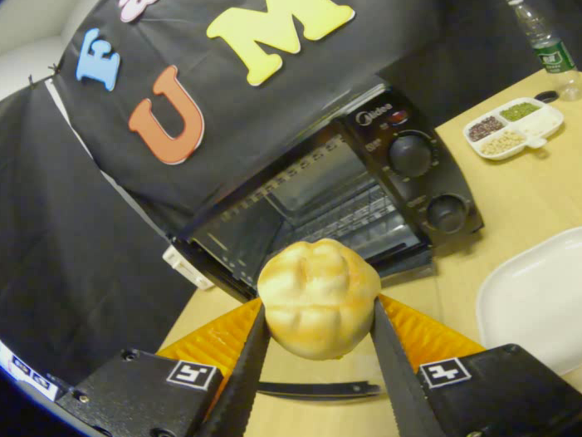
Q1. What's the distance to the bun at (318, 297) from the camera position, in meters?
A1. 0.125 meters

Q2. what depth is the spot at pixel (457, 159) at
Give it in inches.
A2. 15.8 inches

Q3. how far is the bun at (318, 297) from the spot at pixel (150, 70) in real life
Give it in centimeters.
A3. 89.4 centimeters

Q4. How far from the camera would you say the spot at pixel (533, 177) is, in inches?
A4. 9.5 inches

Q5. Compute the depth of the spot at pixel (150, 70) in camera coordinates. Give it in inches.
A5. 25.0 inches

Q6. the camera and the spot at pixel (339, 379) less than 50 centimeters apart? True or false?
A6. true

